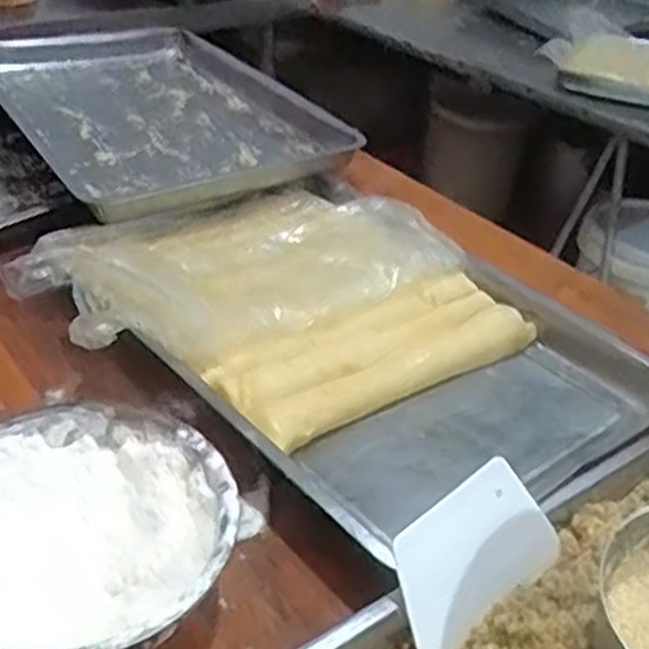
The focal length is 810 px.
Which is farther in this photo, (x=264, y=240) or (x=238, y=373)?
(x=264, y=240)

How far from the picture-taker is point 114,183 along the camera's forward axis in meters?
1.018

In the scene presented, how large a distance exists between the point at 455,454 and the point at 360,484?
0.349 ft

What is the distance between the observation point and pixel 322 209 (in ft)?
3.313

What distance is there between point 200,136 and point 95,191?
0.199 meters

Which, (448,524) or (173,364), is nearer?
(448,524)

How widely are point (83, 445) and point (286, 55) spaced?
1.584 metres

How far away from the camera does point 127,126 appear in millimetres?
1102

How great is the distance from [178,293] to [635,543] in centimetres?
47.7

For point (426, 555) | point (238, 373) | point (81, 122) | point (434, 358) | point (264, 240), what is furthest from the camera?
point (81, 122)

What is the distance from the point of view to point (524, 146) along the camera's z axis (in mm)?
2373

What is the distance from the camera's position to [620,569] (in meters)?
0.545

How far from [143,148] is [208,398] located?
0.493 meters

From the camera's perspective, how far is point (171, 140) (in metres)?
1.113

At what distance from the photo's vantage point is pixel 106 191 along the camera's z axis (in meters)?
1.003

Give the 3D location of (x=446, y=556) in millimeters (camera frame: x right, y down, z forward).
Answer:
(85, 162, 566)

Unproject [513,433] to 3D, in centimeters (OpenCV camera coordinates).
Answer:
(17.7, 10.2, 76.6)

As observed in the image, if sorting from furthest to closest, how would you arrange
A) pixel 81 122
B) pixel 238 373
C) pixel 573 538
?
pixel 81 122, pixel 238 373, pixel 573 538

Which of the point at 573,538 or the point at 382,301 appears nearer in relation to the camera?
the point at 573,538

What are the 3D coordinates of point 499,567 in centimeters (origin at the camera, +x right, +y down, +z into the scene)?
(12.7, 17.6, 59.1)

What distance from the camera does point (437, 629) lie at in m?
0.550

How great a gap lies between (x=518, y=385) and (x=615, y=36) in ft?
4.173

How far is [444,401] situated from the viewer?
78.9cm
